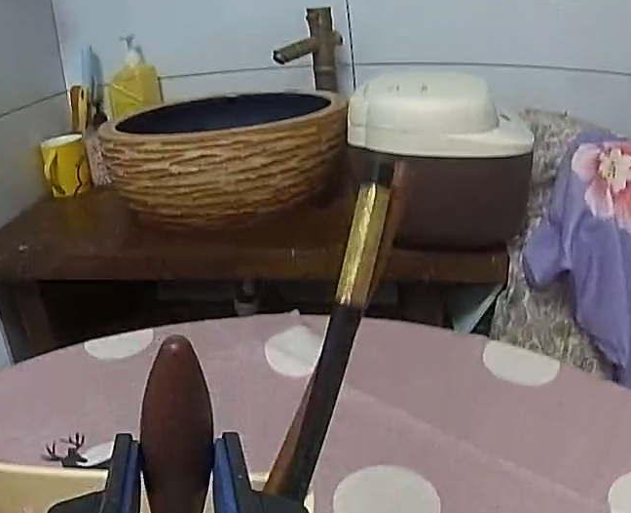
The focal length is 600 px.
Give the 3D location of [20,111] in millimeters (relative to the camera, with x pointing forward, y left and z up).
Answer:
(981, 526, 276)

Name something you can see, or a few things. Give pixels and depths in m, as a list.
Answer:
- wooden-handled spoon (175, 451): 0.115 m

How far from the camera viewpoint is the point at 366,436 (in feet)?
1.38

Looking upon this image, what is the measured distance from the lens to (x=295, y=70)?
1.11 meters

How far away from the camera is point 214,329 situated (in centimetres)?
56.7

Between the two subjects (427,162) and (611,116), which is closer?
(427,162)

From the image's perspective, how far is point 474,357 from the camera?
0.51m

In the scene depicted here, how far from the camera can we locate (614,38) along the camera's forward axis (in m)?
1.02

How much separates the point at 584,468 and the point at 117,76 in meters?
1.02

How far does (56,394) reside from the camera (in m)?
0.47

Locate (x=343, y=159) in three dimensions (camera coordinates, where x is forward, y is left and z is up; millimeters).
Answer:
(870, -43, 141)

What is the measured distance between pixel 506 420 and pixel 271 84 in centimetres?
86.0

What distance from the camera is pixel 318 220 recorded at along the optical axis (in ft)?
2.73

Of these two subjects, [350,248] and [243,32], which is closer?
[350,248]

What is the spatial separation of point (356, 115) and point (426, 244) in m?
0.17

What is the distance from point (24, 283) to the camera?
0.82m

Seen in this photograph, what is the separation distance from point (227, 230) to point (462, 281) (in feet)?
1.05

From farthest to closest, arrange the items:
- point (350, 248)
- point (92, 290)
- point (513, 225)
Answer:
point (92, 290), point (513, 225), point (350, 248)
